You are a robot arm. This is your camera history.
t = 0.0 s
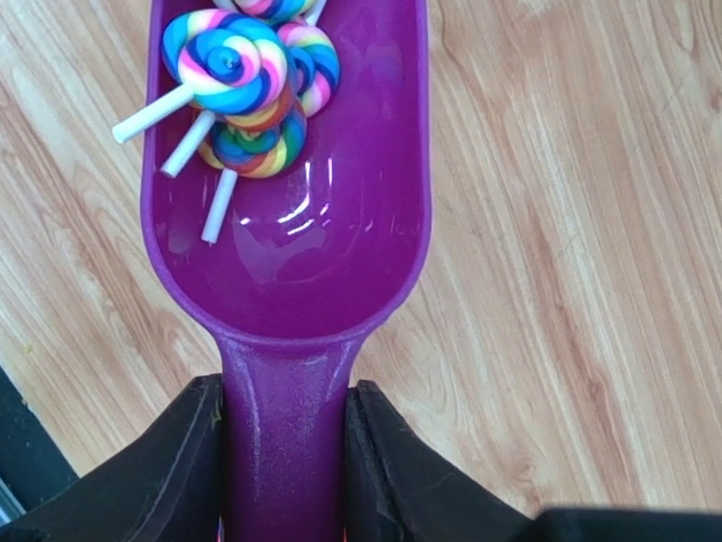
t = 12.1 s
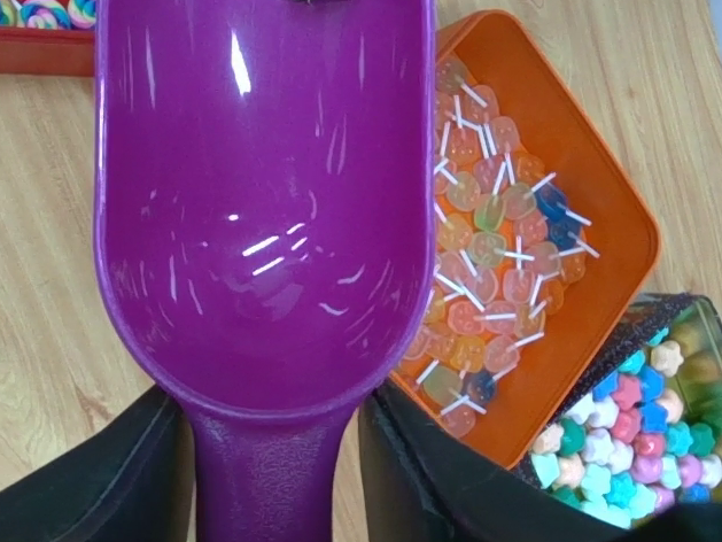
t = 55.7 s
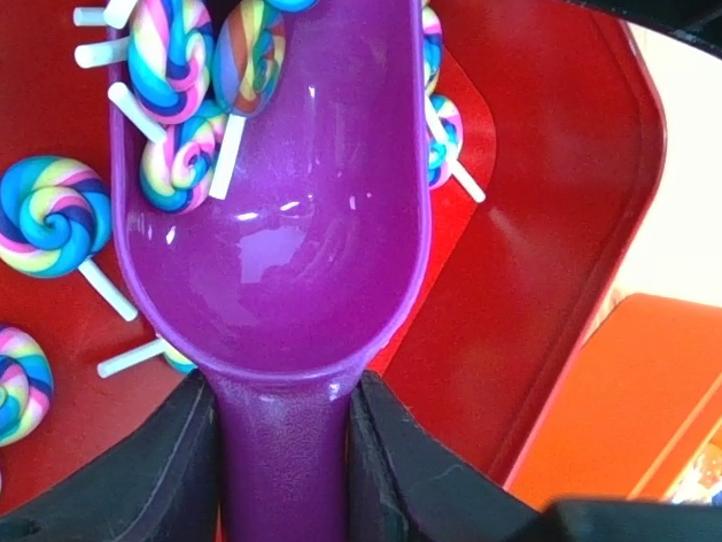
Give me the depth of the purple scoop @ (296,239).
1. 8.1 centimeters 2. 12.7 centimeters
2. 12.7 centimeters
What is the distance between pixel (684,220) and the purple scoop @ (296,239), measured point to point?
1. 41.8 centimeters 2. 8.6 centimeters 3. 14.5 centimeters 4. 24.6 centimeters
4. 24.6 centimeters
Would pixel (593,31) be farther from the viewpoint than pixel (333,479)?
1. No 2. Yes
2. Yes
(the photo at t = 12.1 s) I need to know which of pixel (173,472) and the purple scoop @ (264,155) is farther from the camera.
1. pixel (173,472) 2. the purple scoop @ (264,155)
2. the purple scoop @ (264,155)
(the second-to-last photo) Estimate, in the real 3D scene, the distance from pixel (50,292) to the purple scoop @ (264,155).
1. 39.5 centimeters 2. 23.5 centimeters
2. 23.5 centimeters
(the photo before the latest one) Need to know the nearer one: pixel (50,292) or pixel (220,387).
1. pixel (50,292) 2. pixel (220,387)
2. pixel (220,387)
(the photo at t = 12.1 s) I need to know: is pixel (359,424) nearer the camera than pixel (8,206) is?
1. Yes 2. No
1. Yes
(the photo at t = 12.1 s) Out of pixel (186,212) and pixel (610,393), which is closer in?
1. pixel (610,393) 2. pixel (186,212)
2. pixel (186,212)
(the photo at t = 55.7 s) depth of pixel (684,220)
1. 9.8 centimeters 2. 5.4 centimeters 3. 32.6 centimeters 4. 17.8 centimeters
3. 32.6 centimeters
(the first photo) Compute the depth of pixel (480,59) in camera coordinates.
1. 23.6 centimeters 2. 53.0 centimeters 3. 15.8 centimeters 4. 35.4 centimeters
4. 35.4 centimeters
